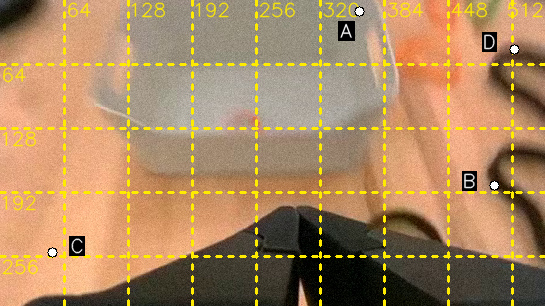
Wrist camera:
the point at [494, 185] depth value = 28.4 cm.
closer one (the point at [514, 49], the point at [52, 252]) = The point at [52, 252].
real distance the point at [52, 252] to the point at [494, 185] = 32.0 cm.
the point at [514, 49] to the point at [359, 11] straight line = 17.0 cm.
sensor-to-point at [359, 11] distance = 31.2 cm.
